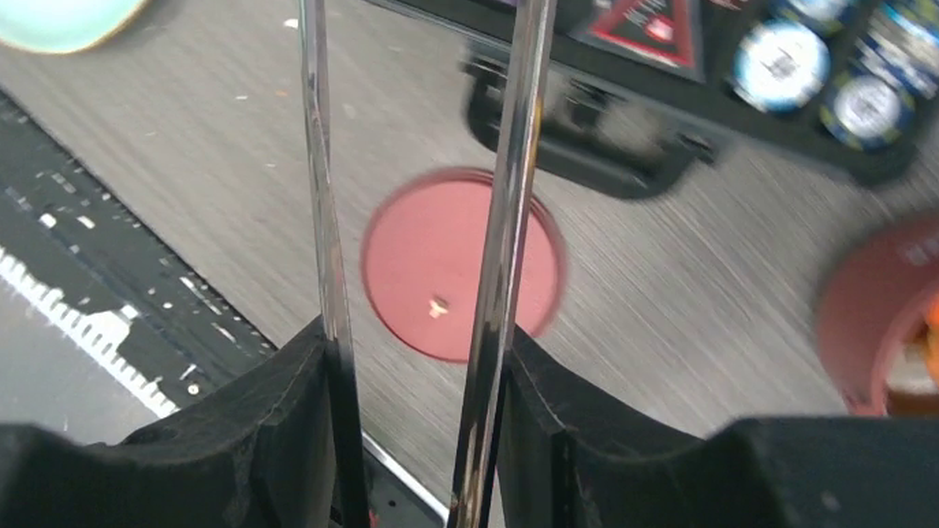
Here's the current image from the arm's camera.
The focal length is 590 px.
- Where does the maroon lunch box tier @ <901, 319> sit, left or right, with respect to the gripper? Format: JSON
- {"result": "right"}
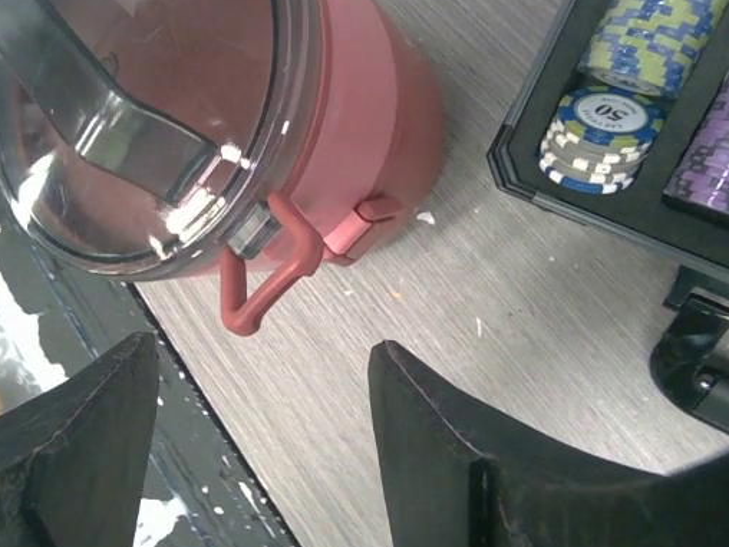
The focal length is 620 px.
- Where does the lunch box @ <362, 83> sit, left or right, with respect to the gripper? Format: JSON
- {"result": "right"}
